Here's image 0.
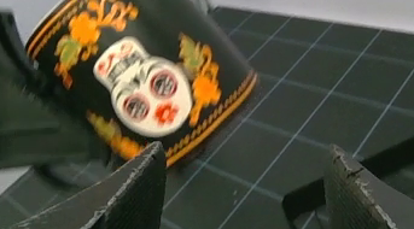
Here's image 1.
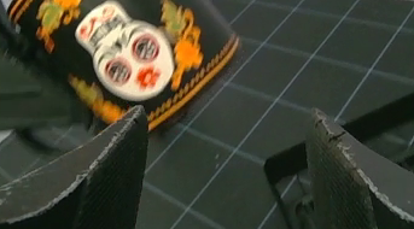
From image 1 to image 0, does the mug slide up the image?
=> no
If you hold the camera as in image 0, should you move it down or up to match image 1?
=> down
